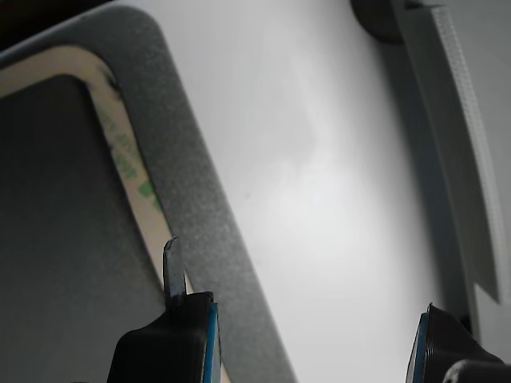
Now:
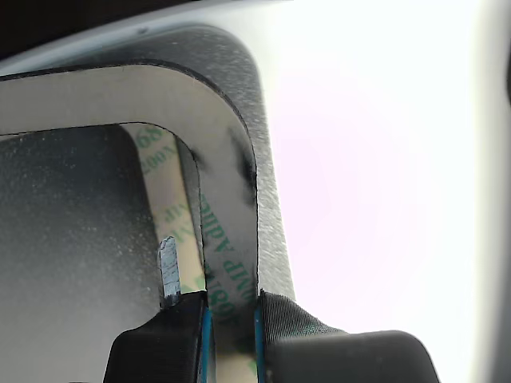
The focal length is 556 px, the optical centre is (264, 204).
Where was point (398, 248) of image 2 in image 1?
[306, 156]
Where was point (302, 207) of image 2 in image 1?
[219, 125]
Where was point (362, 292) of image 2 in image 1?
[283, 199]
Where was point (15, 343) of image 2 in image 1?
[8, 279]
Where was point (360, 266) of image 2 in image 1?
[276, 174]
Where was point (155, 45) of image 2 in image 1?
[101, 16]
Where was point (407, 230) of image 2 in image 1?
[310, 139]
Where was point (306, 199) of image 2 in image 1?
[221, 118]
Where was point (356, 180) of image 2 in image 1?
[258, 99]
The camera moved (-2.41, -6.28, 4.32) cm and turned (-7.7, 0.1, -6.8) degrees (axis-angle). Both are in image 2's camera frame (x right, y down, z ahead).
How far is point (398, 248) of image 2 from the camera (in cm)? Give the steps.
In image 1: (306, 156)
Lens distortion: small
Without the rotation = (306, 156) rotated by (7.7, -0.1, 6.8) degrees = (316, 85)
Disparity in y = 85 - 248 = -163 px
Pixels from centre = 85 - 204 = -119 px
Depth = (focal length * move down - pixels from centre * move ahead) / disparity = (556 * (-6.28) - (-119) * 4.32) / (-163) = (-3491.68 - (-514.08)) / (-163) = -2977.6 / (-163) = 18.3 cm
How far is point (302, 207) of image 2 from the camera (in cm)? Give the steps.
In image 1: (219, 125)
Lens distortion: small
Without the rotation = (219, 125) rotated by (7.7, -0.1, 6.8) degrees = (231, 42)
Disparity in y = 42 - 207 = -165 px
Pixels from centre = 42 - 204 = -162 px
Depth = (focal length * move down - pixels from centre * move ahead) / disparity = (556 * (-6.28) - (-162) * 4.32) / (-165) = (-3491.68 - (-699.84)) / (-165) = -2791.84 / (-165) = 16.9 cm
